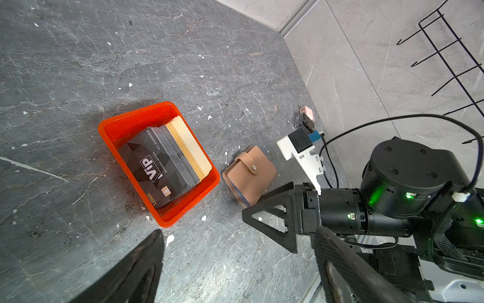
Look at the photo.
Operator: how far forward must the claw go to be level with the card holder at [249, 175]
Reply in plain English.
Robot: The forward offset of the card holder at [249, 175] from the gripper's fingertips along the gripper's pointing direction is 7.5 in.
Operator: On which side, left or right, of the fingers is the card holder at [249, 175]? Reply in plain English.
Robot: To grasp the card holder at [249, 175], the jaws have to slide right.
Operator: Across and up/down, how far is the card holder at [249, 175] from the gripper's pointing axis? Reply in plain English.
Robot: The sideways and vertical offset from the gripper's axis to the card holder at [249, 175] is 0.7 in to the right and 3.9 in down.
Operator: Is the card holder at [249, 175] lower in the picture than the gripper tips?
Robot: No.
